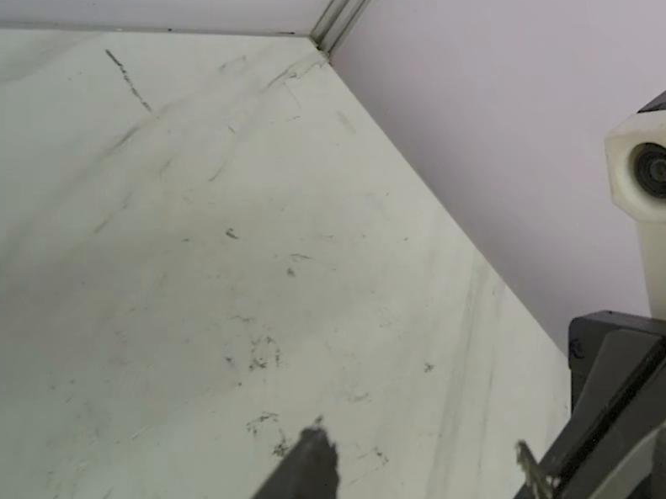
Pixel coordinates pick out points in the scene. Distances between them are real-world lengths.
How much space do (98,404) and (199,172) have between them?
199 millimetres

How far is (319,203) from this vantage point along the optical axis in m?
0.59

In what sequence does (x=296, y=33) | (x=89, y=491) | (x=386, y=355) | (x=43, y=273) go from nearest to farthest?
(x=89, y=491) < (x=43, y=273) < (x=386, y=355) < (x=296, y=33)

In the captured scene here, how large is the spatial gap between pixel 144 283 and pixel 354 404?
170mm

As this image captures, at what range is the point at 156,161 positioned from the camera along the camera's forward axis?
0.52m

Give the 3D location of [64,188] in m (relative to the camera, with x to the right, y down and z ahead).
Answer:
(-0.176, -0.045, 0.465)

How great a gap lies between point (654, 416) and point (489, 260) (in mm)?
615

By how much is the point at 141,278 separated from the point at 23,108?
0.493 feet

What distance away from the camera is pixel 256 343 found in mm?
465

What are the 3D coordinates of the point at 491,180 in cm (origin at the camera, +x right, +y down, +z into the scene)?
(20.4, -8.1, 72.3)

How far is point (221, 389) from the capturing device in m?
0.43

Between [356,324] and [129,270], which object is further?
[356,324]

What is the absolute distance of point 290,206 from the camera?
0.56 meters

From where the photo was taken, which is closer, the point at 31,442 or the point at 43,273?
the point at 31,442

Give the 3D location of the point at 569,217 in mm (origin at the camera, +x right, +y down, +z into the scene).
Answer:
(292, -32, 670)

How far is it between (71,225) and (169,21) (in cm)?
27.6

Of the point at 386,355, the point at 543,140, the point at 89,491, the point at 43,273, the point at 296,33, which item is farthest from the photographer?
the point at 296,33

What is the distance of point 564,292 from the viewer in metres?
0.70

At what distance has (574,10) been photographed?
59.3cm

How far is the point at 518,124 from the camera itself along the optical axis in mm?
678

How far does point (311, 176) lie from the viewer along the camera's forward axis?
607 mm

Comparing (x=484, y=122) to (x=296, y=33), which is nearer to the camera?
(x=484, y=122)

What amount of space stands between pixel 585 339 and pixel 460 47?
561 mm
